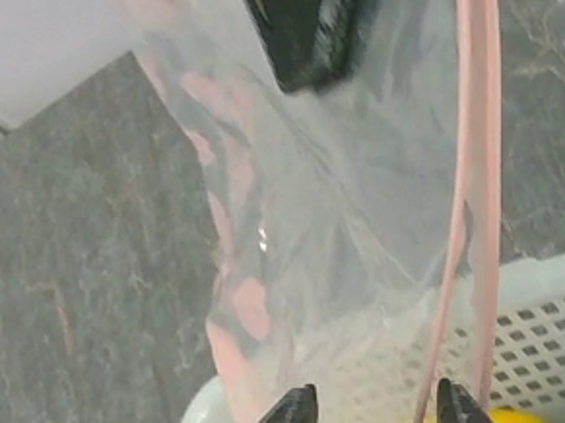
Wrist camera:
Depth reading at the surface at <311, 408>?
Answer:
135 mm.
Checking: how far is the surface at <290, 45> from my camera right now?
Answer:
154 mm.
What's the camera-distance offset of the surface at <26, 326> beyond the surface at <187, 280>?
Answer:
114 mm.
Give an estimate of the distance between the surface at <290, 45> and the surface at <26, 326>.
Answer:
613 mm.
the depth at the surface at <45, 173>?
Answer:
784 mm.
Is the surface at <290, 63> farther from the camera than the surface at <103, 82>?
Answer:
Nope.
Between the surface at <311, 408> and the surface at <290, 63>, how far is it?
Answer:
67 mm.
